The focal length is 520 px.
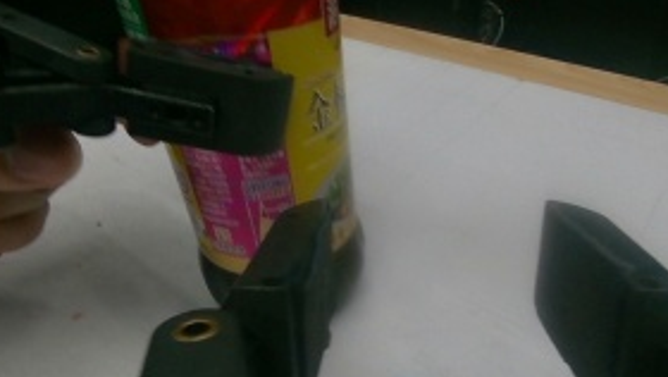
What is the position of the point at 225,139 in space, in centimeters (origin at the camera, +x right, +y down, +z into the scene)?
(-2.8, -1.2, 14.0)

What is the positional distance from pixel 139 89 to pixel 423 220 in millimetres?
158

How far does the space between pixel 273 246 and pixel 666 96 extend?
405 mm

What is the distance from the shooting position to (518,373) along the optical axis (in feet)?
0.587

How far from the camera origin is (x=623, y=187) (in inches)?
10.40

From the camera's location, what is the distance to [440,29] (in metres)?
1.583

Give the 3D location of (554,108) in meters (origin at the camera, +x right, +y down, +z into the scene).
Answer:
(0.149, -0.054, 0.340)

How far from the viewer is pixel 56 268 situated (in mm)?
251

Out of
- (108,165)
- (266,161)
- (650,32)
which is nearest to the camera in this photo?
(266,161)

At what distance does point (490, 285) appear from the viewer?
216mm

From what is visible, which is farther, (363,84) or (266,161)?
(363,84)

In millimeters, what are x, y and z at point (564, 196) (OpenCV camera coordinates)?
(122, 4, 262)

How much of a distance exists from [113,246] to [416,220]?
14.6 centimetres

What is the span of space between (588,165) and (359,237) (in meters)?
0.158

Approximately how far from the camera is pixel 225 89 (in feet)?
0.436

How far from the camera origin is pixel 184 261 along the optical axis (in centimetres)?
24.7

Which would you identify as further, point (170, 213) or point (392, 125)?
point (392, 125)

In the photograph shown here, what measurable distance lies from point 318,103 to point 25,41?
71 millimetres

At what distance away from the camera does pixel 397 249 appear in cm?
24.0

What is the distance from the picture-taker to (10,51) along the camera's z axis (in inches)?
5.11

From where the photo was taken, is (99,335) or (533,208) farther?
(533,208)

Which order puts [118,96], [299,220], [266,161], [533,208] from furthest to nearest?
1. [533,208]
2. [266,161]
3. [118,96]
4. [299,220]

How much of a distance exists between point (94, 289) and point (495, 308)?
0.569ft
